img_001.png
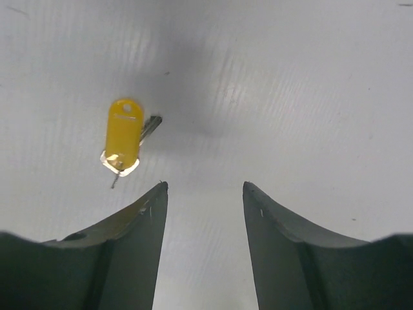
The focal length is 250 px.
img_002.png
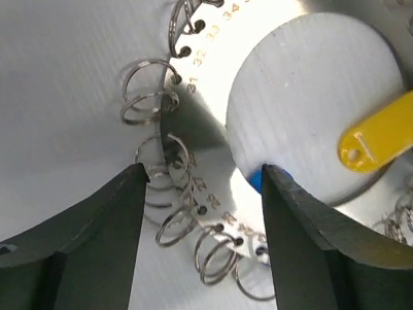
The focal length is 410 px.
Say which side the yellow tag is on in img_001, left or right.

left

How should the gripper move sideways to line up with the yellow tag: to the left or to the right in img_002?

right

